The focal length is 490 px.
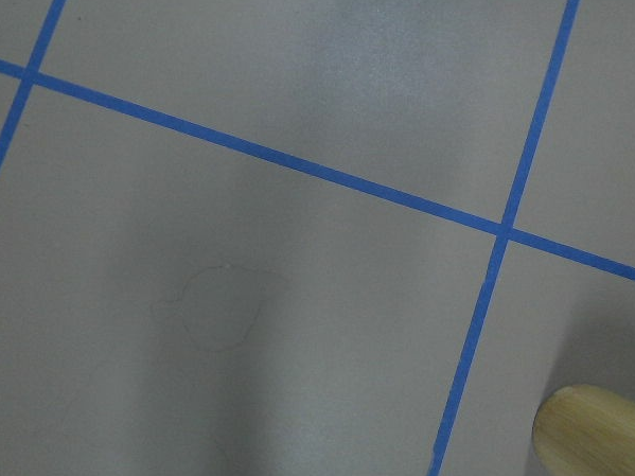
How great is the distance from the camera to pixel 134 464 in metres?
0.376

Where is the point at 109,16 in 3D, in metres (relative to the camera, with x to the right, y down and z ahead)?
(-0.167, -0.178, 0.392)

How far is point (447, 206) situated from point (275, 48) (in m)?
0.189

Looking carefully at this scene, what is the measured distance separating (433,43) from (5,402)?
438mm

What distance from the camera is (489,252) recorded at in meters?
0.392

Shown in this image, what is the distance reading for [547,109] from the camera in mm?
398

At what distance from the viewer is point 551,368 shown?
389 millimetres

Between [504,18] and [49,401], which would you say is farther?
[504,18]

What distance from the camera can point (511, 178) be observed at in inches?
15.55

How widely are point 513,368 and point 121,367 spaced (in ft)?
1.003

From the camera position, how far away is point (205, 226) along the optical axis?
38.6cm

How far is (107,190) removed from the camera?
15.17 inches

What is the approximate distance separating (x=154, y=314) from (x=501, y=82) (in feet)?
1.099

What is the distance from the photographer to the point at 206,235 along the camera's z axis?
386mm

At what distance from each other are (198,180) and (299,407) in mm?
194

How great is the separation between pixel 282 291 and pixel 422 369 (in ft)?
0.413

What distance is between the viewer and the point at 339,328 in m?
0.386

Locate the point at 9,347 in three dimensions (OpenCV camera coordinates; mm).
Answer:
(-236, 84, 377)

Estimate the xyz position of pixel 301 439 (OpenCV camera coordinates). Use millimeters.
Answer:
(-12, 156, 381)
